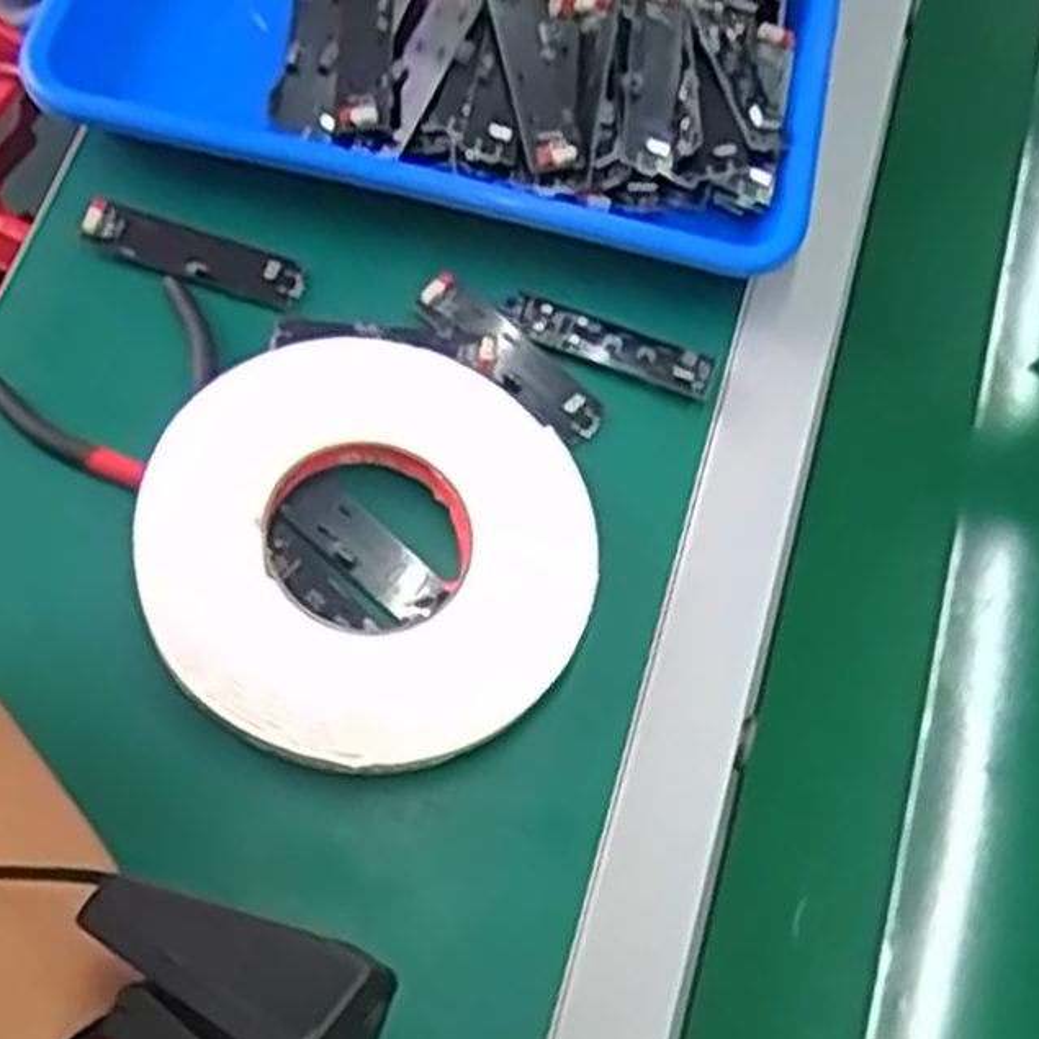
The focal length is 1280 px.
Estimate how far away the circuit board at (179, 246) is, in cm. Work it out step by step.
Endpoints: (80, 220), (304, 291)
True size ≈ 9.8 cm
Size in pixels = √((304 - 80)² + (291 - 220)²) = 235 px
Distance = focal length × true size / size in pixels = 1280 × 9.8 / 235 = 53.4 cm
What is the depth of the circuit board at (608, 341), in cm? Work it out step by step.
Endpoints: (502, 308), (711, 382)
True size ≈ 9.4 cm
Size in pixels = √((711 - 502)² + (382 - 308)²) = 222 px
Distance = focal length × true size / size in pixels = 1280 × 9.4 / 222 = 54.2 cm
